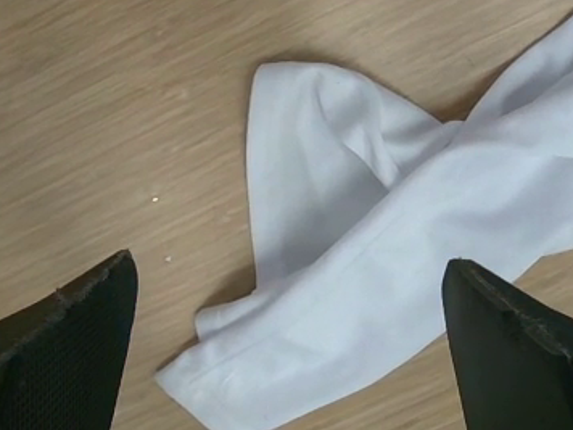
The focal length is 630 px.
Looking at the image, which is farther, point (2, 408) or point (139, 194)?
point (139, 194)

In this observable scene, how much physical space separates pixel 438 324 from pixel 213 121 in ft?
0.560

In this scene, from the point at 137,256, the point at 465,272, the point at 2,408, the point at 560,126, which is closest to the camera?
the point at 2,408

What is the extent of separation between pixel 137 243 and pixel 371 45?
0.169 m

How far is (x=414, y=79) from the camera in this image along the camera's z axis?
330 millimetres

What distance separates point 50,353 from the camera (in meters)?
0.098

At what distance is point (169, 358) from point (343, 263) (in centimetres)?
13.6

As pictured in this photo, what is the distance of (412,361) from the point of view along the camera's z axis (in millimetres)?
406

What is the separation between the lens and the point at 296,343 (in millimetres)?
360

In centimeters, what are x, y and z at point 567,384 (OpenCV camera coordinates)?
(3.7, 2.2, 8.2)

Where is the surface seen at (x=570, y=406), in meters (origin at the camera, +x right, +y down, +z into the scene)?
(0.037, 0.025, 0.081)

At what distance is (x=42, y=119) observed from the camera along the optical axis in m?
0.328

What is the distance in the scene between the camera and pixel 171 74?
1.057ft

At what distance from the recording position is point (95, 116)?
1.080 feet

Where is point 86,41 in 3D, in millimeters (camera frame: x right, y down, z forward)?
(-99, -86, 313)

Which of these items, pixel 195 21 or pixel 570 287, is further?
pixel 570 287

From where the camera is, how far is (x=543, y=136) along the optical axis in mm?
305

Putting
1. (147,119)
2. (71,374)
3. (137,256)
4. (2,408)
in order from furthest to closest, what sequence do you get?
1. (137,256)
2. (147,119)
3. (71,374)
4. (2,408)

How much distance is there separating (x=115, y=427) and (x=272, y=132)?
0.729 ft

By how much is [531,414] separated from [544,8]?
0.916ft

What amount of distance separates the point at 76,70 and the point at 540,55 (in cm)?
23.9

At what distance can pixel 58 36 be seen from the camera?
0.311 metres

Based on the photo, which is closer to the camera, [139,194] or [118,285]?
[118,285]
